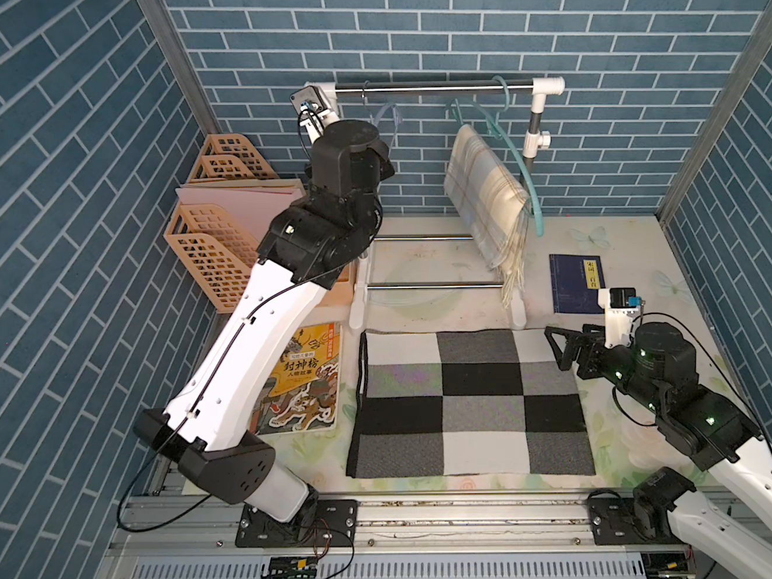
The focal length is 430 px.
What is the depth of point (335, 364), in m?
0.92
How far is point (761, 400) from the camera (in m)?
0.91
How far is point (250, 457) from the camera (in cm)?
43.7
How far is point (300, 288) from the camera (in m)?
0.42
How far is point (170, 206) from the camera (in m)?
0.90
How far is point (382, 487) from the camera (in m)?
0.80
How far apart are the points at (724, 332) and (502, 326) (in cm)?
53.0
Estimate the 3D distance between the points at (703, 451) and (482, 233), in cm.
55.9
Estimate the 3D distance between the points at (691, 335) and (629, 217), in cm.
64.8
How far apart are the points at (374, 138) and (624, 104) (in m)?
0.79
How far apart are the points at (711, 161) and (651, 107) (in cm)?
21.9
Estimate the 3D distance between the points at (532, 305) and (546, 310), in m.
0.04
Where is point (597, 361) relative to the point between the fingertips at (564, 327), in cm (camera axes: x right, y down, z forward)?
2.3, 3.5, -9.4
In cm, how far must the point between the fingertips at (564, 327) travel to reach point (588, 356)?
11.1
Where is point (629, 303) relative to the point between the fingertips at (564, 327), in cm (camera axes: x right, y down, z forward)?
6.5, -5.4, -10.9
